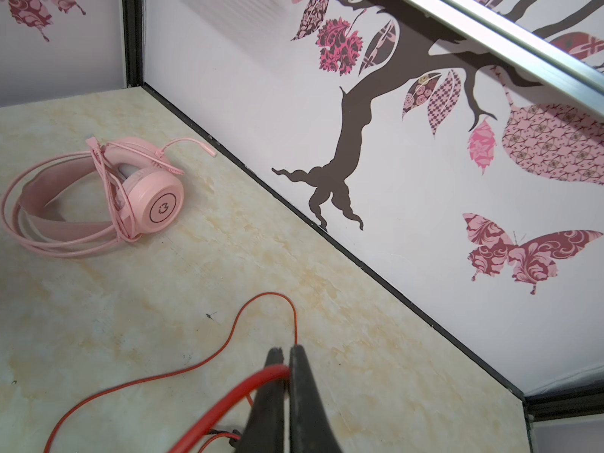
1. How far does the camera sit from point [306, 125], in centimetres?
53.4cm
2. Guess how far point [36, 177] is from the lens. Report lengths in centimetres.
33.6cm
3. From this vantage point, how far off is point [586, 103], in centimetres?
31.6cm
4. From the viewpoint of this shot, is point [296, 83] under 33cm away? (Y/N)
N
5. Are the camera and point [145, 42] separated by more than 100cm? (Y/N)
N
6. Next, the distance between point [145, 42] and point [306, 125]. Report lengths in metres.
0.477m
